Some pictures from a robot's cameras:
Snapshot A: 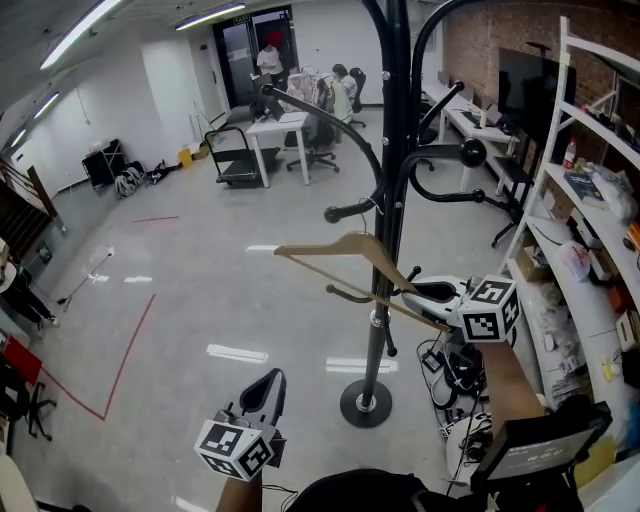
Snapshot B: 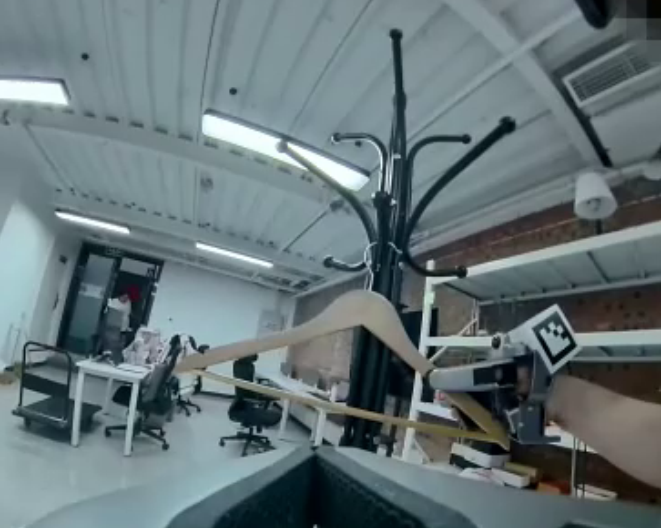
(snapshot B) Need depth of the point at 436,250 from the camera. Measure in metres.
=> 2.89 metres
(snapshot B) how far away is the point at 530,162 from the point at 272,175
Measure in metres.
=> 2.21 metres
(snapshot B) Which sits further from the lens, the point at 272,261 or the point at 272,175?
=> the point at 272,261
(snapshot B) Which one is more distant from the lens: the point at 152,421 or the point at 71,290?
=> the point at 71,290
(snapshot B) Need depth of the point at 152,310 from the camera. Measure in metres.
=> 4.62 metres
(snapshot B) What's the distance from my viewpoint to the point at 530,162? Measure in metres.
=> 1.95 metres
